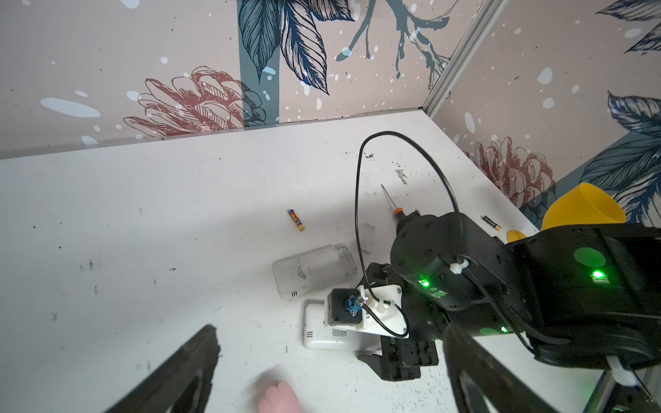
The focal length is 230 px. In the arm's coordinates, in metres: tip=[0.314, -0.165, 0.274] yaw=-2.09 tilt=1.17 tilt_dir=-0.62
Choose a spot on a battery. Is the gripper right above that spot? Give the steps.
Battery: at (296, 219)
Where the gripper would land: (275, 383)
Offset right in the image ~ 0.005 m
Offset up in the image ~ 0.224 m
Image right, in the arm's axes = (cos(yaw), sin(yaw)) = (cos(-2.09), sin(-2.09)) = (-0.496, -0.868)
Image up, in the arm's axes = (-sin(yaw), cos(yaw)) = (0.868, -0.496)
Move = offset right * image right + offset up * image up = 0.005 * (-0.496, -0.868) + 0.224 * (0.868, -0.496) = (0.192, -0.115) m
Target = tip + move = (0.314, -0.165) + (0.192, -0.115) = (0.506, -0.280) m
Distance to move = sqrt(0.192**2 + (-0.115)**2) = 0.224 m
Lined up (within 0.02 m)? 0.224 >= 0.02, so no
